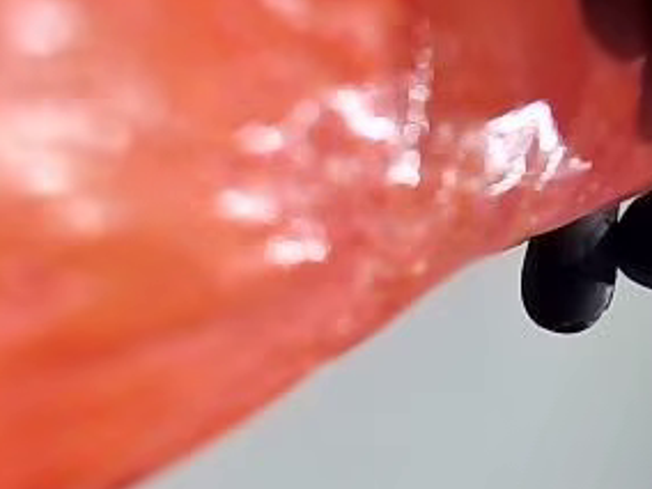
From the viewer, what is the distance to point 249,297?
5.9 cm

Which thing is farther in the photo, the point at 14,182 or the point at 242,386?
the point at 242,386

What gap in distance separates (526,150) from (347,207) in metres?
0.022

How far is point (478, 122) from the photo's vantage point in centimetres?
6.6

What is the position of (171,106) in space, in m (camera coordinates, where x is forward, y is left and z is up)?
(0.050, 0.010, 0.009)

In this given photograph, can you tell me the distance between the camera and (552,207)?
0.259ft

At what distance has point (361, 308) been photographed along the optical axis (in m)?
0.071

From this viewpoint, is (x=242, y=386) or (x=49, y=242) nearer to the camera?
(x=49, y=242)

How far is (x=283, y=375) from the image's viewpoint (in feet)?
0.235

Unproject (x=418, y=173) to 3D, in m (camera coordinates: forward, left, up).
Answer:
(0.064, -0.009, 0.007)

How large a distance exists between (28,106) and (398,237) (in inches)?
1.30

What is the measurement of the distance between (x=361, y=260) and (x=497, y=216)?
1.9 cm

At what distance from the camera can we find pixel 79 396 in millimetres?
57

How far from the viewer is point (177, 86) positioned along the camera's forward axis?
4.9cm

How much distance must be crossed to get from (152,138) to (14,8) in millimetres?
10

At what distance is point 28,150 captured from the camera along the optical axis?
45mm

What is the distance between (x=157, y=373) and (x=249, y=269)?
0.035 ft

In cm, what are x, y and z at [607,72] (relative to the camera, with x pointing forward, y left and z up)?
(7.0, -3.0, 1.9)

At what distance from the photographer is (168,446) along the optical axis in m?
0.067
